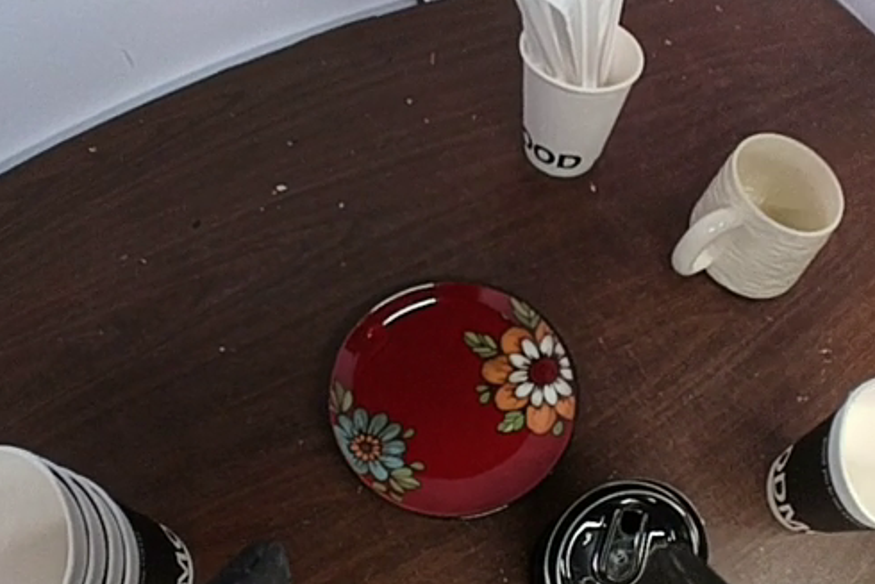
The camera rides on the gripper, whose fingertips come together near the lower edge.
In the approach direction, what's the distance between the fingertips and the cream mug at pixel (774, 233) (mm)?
Around 280 millimetres forward.
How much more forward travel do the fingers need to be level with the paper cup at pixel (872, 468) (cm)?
12.7 centimetres or so.
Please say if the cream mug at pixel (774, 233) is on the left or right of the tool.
Right.
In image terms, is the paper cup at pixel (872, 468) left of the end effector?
No
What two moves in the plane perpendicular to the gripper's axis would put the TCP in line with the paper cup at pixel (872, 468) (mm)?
The gripper should go 213 millimetres right and 115 millimetres down.
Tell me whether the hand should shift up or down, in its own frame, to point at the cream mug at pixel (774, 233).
Move down.
